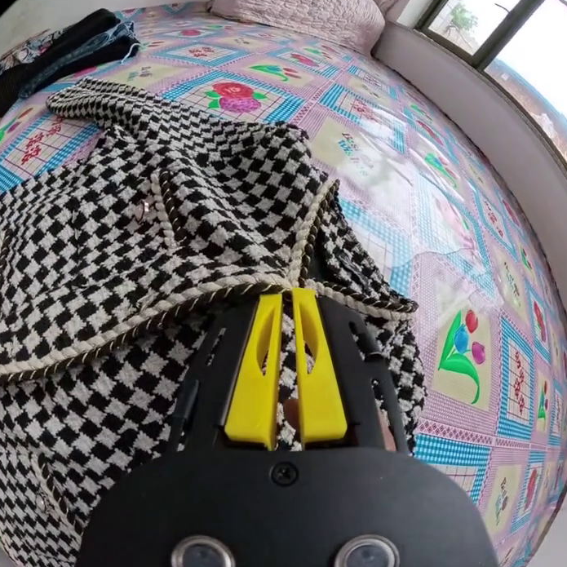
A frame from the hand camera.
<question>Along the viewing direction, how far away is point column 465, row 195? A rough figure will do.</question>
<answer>Around 536 millimeters</answer>
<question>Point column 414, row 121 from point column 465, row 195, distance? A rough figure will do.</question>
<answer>Around 373 millimeters</answer>
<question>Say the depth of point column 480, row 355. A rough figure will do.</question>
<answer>Around 302 millimeters</answer>
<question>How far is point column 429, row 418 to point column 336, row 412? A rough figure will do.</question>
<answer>Around 277 millimeters</answer>
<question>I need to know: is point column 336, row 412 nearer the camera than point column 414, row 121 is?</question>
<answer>Yes</answer>
